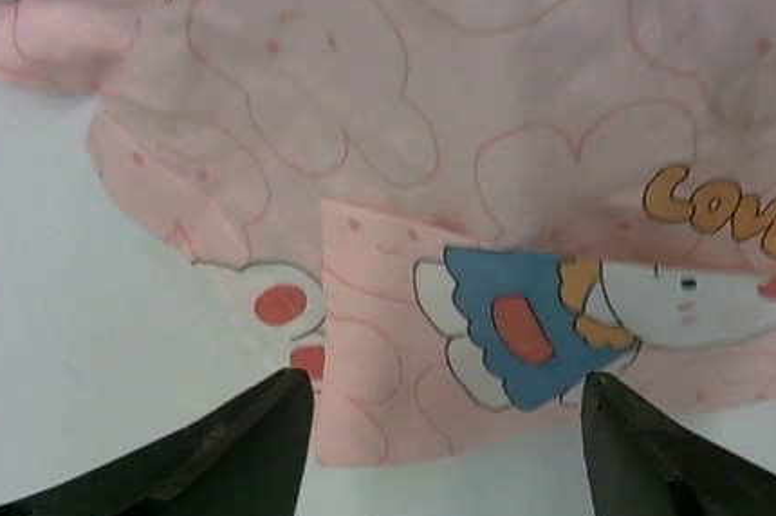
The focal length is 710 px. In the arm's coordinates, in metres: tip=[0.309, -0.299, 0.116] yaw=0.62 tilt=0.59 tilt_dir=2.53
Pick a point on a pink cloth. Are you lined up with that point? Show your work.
Pink cloth: at (695, 71)
Spot straight below the gripper: (502, 255)
Gap right in the image ~ 0.057 m
Gap up in the image ~ 0.060 m
Image right, in the arm's axes = (cos(yaw), sin(yaw)) = (cos(0.62), sin(0.62)) = (0.814, 0.581)
Image up, in the arm's axes = (-sin(yaw), cos(yaw)) = (-0.581, 0.814)
Move = gap right * image right + gap up * image up = 0.057 * (0.814, 0.581) + 0.060 * (-0.581, 0.814) = (0.012, 0.082) m
Target = tip + move = (0.309, -0.299) + (0.012, 0.082) = (0.321, -0.217) m
Distance to move = sqrt(0.012**2 + 0.082**2) = 0.083 m
Lined up (within 0.02 m)? 0.083 >= 0.02, so no
